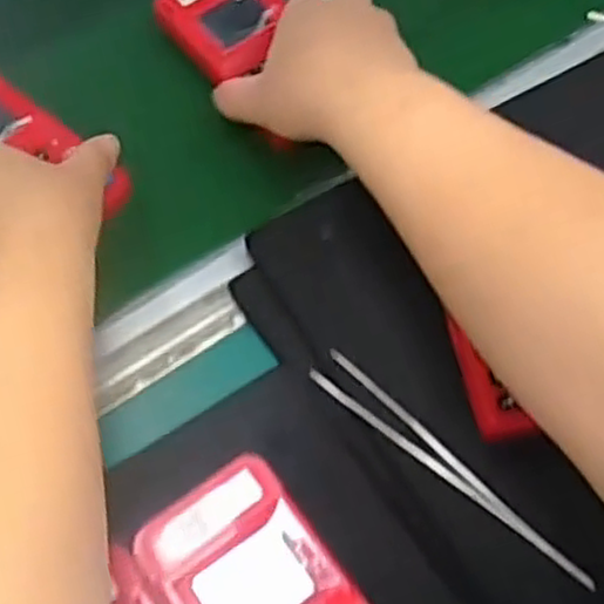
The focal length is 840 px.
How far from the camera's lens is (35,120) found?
0.43 m

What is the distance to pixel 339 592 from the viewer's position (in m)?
0.32

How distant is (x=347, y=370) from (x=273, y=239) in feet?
0.25

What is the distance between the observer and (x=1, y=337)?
0.903ft

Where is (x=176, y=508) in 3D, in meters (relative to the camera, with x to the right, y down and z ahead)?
(-0.050, 0.080, 0.330)

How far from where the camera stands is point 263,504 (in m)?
0.34

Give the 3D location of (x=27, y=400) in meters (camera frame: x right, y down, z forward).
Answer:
(-0.085, 0.030, 0.257)

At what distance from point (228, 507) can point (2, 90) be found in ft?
0.83

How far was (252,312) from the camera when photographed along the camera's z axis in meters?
0.40

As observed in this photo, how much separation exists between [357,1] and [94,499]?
286 millimetres

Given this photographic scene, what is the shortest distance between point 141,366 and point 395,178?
0.489 ft

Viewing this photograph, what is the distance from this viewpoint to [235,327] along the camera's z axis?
402 mm

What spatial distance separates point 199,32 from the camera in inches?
17.98

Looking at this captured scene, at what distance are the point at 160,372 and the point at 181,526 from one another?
83mm

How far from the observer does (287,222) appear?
0.40 meters

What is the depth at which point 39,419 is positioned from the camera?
0.26m

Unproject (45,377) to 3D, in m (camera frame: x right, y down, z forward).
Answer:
(-0.084, 0.024, 0.272)
